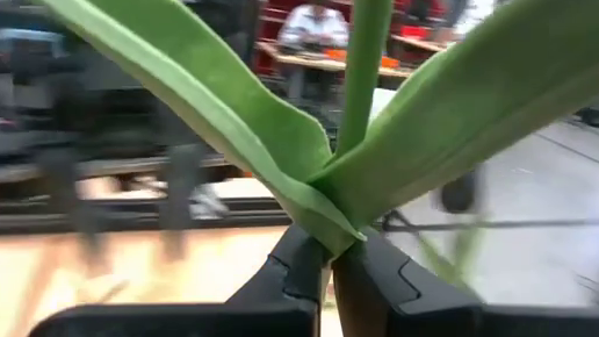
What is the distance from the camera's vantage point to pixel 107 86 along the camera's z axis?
25.2 centimetres

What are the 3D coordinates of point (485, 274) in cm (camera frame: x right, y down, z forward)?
(104.6, 59.7, 213.8)

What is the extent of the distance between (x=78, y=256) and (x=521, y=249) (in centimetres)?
262.2

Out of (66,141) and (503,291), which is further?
(503,291)

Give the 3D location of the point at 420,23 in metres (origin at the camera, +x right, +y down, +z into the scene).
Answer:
(1.379, -1.648, 4.259)

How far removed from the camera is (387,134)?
7.7cm

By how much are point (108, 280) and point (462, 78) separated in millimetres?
576

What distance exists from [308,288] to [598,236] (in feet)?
11.70

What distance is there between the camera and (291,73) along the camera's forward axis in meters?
3.26

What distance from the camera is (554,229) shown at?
278.7cm

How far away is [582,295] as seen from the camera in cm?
214.0

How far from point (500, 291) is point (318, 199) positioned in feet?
7.60

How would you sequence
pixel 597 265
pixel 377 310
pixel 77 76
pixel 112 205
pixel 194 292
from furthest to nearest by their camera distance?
pixel 597 265, pixel 112 205, pixel 194 292, pixel 77 76, pixel 377 310

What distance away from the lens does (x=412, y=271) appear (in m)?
0.07

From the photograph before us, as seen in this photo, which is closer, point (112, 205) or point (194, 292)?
point (194, 292)

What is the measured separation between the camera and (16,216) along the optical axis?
582 millimetres

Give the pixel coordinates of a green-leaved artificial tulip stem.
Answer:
[365,54]

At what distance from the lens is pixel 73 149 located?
0.837 ft
